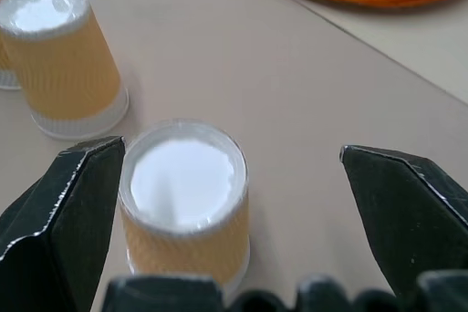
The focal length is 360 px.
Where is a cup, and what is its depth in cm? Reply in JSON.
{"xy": [55, 45], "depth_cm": 20.3}
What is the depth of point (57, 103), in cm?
23.0
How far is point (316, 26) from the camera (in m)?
0.33
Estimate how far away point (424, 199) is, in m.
0.07
